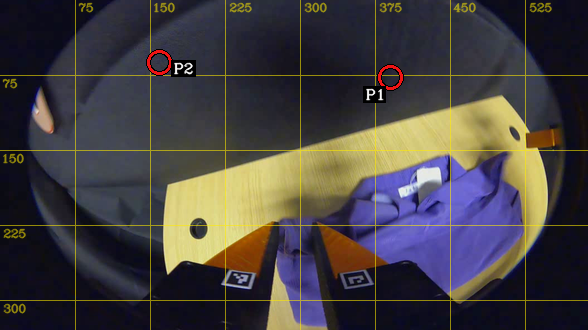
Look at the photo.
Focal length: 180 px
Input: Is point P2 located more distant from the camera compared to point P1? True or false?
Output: False.
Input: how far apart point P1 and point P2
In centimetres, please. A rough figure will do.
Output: Around 26 cm.
